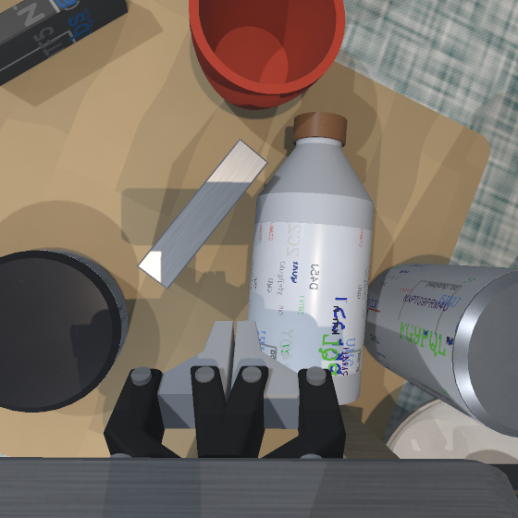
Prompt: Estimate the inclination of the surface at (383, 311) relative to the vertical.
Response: 0 degrees

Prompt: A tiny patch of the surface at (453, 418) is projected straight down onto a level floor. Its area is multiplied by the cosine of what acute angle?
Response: 40 degrees

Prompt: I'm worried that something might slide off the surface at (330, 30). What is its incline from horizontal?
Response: 87 degrees

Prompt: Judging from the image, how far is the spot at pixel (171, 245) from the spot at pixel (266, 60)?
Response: 14.0 cm

